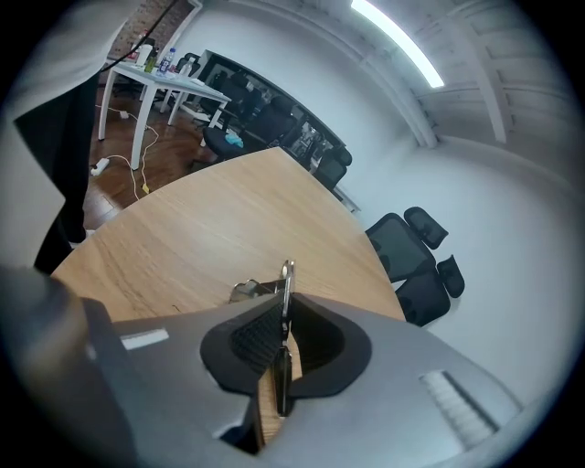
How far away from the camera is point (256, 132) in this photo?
3.592 feet

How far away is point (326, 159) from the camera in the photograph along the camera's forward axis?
1.25 metres

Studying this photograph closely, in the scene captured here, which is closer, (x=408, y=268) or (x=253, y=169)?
(x=253, y=169)

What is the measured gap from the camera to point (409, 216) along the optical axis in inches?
28.22

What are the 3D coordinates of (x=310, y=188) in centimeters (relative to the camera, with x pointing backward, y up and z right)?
(-51.8, 16.9, 6.6)

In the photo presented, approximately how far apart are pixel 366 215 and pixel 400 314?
1536 millimetres

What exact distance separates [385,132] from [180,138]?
117.87 inches

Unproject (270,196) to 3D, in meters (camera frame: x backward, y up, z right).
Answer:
(-0.255, 0.067, -0.044)

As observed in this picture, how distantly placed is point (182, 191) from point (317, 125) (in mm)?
2582

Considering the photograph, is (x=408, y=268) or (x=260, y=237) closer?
(x=260, y=237)

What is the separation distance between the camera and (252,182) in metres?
0.25

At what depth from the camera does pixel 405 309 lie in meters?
0.69

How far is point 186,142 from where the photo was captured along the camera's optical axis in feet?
4.21

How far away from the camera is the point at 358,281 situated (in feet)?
0.98

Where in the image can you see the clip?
[288, 274]

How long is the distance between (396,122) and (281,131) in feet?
6.95

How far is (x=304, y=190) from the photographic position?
453 millimetres

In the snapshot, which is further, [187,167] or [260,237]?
[187,167]
